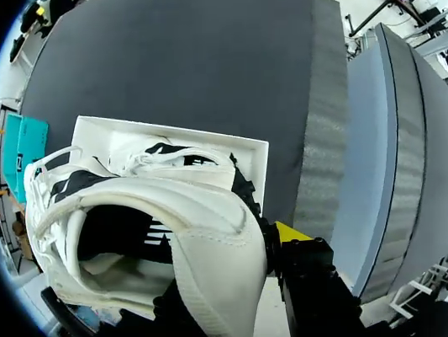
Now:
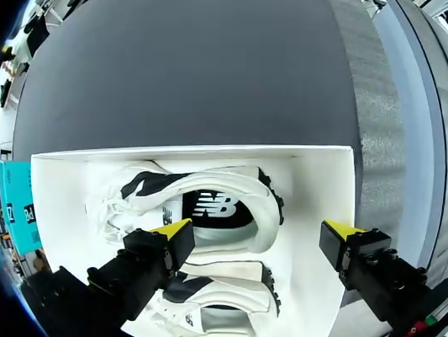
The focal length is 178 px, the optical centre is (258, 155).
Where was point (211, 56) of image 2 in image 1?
[214, 76]
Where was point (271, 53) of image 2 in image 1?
[253, 80]
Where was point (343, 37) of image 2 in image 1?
[311, 72]
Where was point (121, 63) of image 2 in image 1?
[149, 63]
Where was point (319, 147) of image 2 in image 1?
[251, 139]
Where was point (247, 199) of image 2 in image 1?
[219, 161]
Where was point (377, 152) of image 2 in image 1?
[317, 158]
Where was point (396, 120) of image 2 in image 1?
[340, 138]
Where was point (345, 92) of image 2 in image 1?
[299, 113]
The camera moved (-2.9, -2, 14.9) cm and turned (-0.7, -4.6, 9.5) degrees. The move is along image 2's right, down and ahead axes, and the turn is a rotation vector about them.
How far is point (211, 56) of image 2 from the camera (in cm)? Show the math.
Match in image 1: (214, 76)
Lens distortion: too large to triangulate
Estimated depth ≈ 24.4 cm
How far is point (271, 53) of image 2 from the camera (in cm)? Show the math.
Match in image 1: (253, 80)
Lens distortion: too large to triangulate
Estimated depth ≈ 25.0 cm
